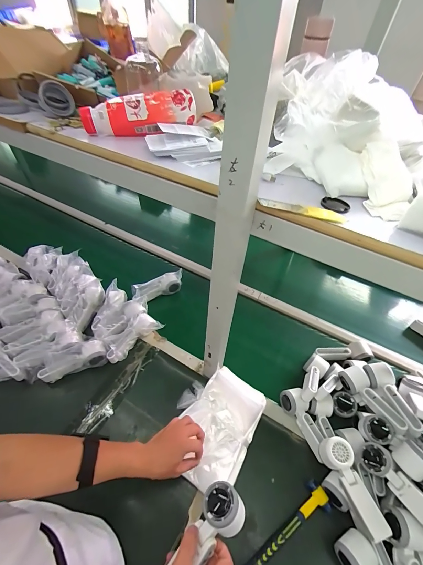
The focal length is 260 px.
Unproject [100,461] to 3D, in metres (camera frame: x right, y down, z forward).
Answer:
(-0.183, 0.296, 0.423)

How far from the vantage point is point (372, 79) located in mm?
431

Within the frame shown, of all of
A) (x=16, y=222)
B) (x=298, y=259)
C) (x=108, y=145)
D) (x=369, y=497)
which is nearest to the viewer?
(x=108, y=145)

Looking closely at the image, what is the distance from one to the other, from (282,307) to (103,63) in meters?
0.858

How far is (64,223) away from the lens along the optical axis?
1237 millimetres

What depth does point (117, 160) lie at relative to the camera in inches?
16.58

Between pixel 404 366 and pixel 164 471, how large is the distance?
0.760 metres

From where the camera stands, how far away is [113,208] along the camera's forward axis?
64.83 inches

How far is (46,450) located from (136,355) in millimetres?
373

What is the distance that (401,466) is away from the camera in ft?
1.711

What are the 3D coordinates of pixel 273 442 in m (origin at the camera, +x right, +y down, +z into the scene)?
(0.152, 0.393, 0.627)

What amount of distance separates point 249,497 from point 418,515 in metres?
0.315

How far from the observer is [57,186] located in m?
1.693

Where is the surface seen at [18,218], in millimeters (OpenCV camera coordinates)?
(-985, -326, 1302)

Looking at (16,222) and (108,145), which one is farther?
(16,222)

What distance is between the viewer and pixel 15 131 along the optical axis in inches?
20.05

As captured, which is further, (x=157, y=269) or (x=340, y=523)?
(x=157, y=269)

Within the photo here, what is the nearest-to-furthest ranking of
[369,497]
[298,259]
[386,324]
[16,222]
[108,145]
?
[108,145] → [369,497] → [386,324] → [298,259] → [16,222]

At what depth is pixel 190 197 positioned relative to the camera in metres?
0.391

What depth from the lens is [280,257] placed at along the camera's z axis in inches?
44.84

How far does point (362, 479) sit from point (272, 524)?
8.43 inches

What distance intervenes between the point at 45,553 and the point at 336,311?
1046 millimetres

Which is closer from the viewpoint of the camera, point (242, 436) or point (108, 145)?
point (108, 145)
